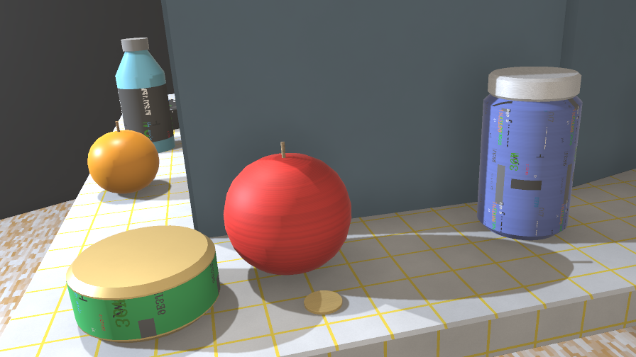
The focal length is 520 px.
The z-distance from the camera to the bottle at (x=144, y=94) is 0.61m.
How much farther the point at (x=448, y=124) is than the jar at (x=529, y=151) from the camera: 0.07m.
Between the point at (x=566, y=49) and the point at (x=446, y=342), the one that comes first in depth is the point at (x=446, y=342).
The 3D distance between the can at (x=143, y=283) and the jar at (x=529, y=151) comes to 0.25m.
Out of the point at (x=258, y=38) and the can at (x=143, y=283), the one further from the camera is the point at (x=258, y=38).
Along the optical axis, the point at (x=311, y=151) is offset behind the point at (x=262, y=296) by 0.08m.
From the lens, the coin at (x=323, y=302) is about 0.31m away.
